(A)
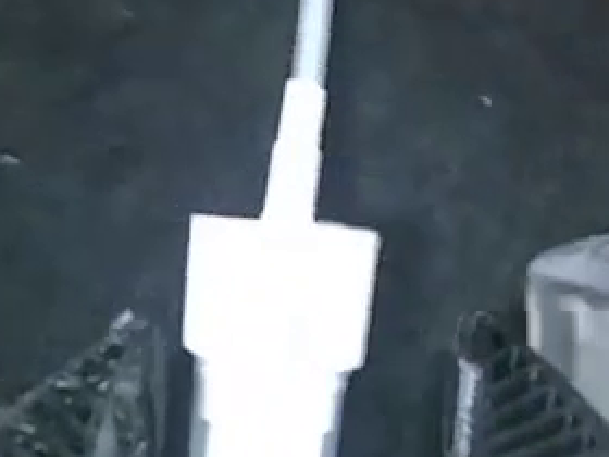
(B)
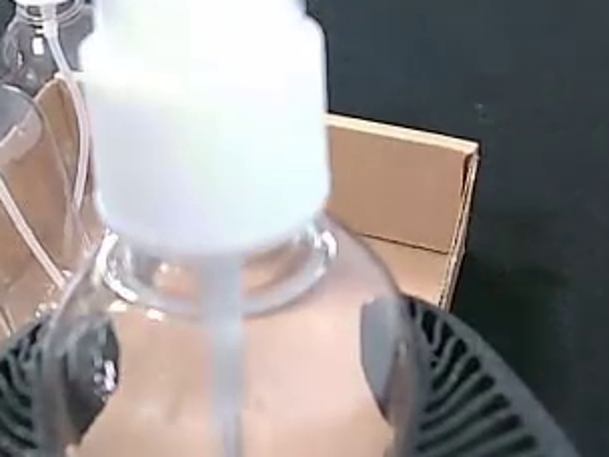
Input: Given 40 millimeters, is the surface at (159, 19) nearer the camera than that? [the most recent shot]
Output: Nope
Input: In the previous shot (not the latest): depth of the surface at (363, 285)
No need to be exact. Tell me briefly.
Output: It's roughly 114 millimeters from the lens.
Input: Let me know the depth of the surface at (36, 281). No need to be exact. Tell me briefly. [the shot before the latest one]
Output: Estimated at 130 millimeters.
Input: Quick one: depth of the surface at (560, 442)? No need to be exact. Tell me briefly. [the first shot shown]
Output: Roughly 109 millimeters from the viewpoint.
